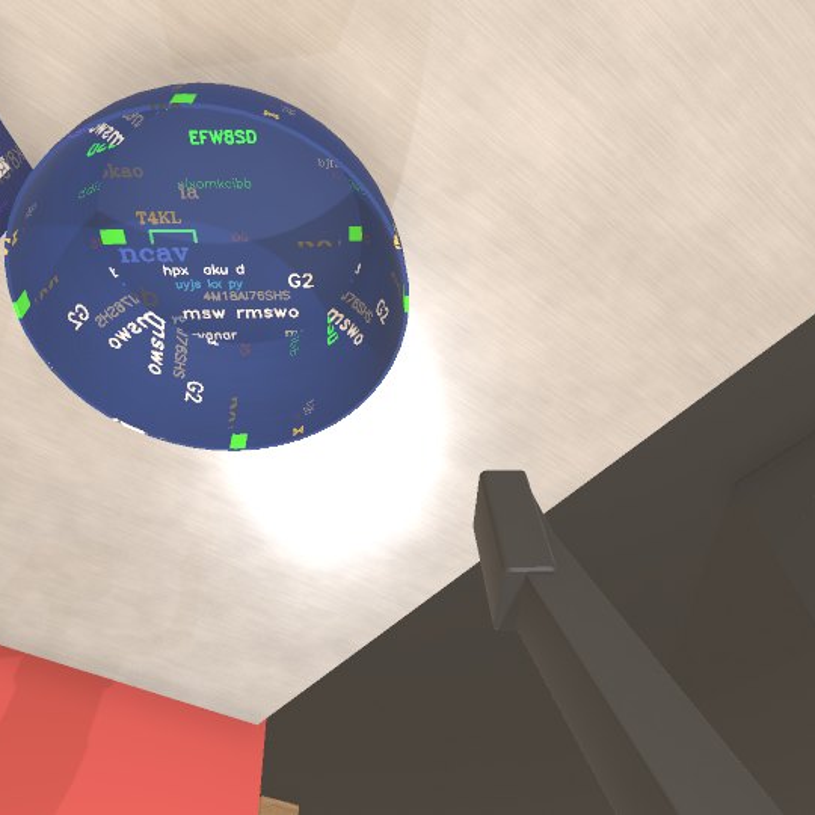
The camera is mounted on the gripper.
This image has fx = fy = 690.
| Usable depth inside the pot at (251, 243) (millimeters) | 85 |
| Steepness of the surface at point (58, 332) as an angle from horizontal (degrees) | 85 |
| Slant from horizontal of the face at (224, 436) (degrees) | 89 |
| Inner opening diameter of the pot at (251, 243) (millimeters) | 207 |
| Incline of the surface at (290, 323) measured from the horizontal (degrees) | 0 |
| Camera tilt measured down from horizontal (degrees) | 50 |
